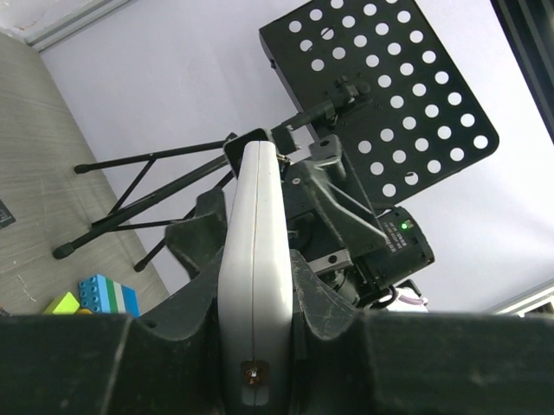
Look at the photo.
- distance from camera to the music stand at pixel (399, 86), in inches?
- 25.9 in
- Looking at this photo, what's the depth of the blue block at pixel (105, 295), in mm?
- 540 mm
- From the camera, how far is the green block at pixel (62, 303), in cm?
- 45.8 cm
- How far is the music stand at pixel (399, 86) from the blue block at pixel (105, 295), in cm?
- 59.0 cm
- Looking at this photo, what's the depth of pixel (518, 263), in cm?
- 89.5 cm
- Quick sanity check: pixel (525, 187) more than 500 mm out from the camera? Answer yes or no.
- yes
